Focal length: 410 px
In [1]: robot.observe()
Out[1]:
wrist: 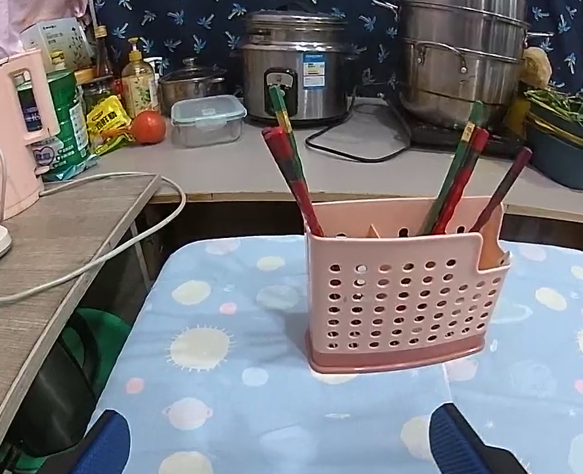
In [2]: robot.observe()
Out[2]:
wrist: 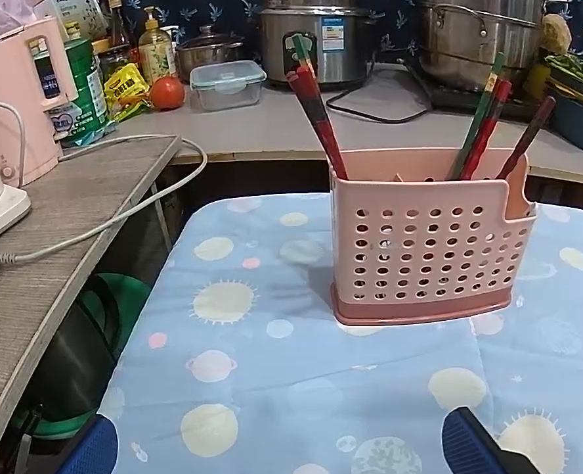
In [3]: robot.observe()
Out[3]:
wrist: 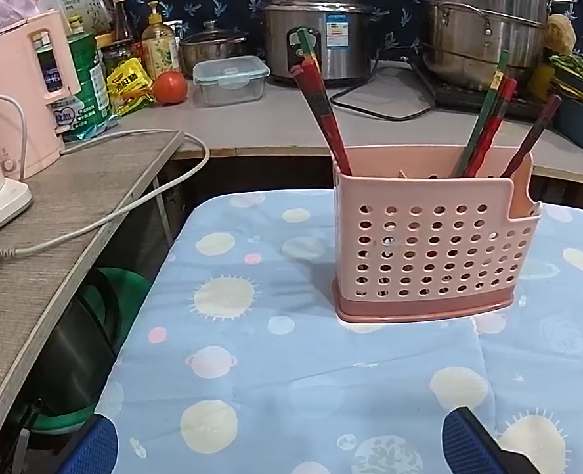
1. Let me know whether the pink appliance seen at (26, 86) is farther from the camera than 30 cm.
yes
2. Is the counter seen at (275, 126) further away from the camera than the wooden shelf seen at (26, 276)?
yes
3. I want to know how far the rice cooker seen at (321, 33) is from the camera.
75.5 cm
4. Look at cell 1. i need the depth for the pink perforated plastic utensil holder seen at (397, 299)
32.0 cm
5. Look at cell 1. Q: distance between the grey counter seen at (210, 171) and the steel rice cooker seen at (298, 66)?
30.4 cm
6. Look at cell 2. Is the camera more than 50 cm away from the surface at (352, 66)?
yes
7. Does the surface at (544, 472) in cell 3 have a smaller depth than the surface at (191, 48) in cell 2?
yes
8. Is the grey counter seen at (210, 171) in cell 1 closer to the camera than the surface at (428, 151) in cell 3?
no
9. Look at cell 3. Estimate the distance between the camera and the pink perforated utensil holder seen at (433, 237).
31.0 cm
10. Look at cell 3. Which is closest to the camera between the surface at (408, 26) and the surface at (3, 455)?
the surface at (3, 455)
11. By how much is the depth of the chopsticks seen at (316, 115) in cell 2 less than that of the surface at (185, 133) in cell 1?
52.4 cm
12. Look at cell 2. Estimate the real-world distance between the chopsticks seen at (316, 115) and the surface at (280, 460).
23.6 cm
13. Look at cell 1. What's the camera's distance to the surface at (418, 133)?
76.5 cm
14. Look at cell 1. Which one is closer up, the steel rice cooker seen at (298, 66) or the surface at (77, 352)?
the surface at (77, 352)
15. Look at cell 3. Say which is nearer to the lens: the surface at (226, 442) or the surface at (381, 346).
the surface at (226, 442)
